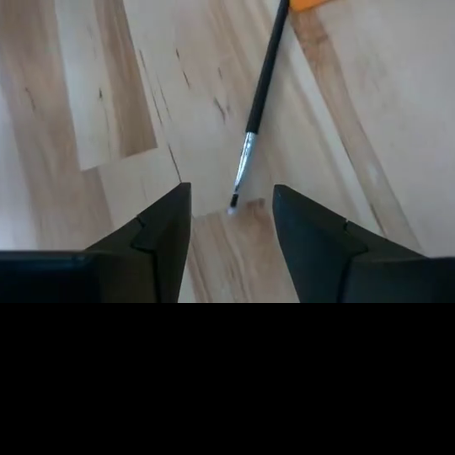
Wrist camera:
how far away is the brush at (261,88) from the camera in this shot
around 14.0 centimeters
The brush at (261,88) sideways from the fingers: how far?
right by 1.7 centimeters
